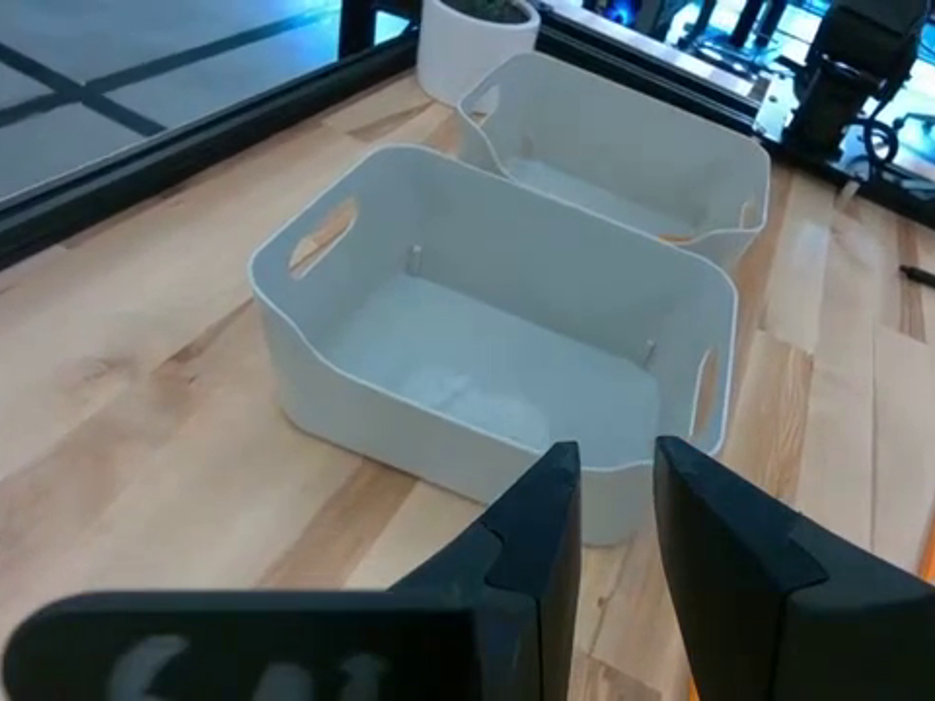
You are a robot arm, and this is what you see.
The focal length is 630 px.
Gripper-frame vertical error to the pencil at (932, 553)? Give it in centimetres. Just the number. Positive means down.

15.8

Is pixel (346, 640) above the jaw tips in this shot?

no

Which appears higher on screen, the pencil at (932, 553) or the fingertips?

the fingertips

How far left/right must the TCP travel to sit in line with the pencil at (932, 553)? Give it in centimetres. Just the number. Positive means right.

19.1

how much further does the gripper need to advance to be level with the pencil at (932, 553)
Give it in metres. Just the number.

0.183

